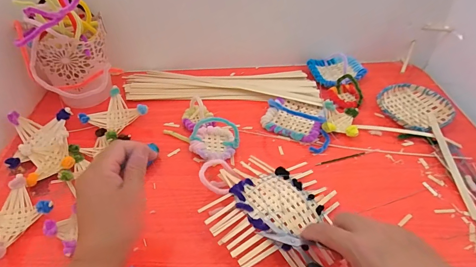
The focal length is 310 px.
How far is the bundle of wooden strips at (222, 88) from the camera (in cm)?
58.3
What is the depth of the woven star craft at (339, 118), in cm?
49.8
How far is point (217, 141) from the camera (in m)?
0.437
